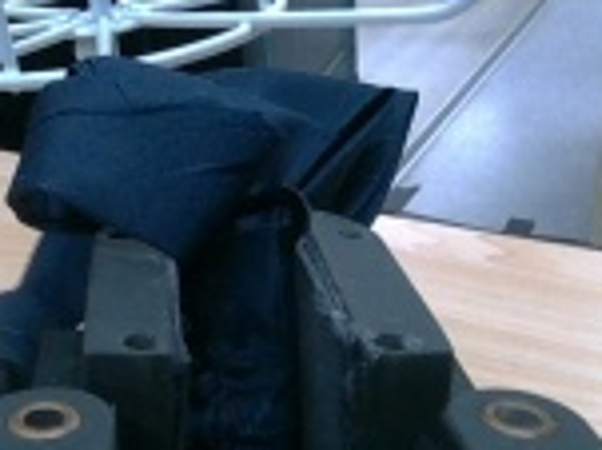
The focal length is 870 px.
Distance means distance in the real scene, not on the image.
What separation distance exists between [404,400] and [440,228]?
1.429 ft

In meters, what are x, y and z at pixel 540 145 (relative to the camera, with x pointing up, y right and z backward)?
(0.176, 0.519, -2.041)

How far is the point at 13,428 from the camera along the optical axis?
64 millimetres

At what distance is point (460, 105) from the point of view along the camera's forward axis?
2282 mm

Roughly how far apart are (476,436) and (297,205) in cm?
4.1

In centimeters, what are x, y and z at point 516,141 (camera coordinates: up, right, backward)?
(18.9, 47.7, -207.7)

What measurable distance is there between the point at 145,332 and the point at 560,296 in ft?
1.309

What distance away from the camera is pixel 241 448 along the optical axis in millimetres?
96

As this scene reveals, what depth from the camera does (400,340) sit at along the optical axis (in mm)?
78

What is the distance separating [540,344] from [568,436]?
1.188 ft

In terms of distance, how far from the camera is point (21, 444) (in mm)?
63

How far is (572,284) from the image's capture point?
45.9 centimetres

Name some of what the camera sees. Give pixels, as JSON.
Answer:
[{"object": "dark navy bow tie", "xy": [197, 165]}]

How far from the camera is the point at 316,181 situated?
4.32 inches

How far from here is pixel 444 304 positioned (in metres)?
0.446
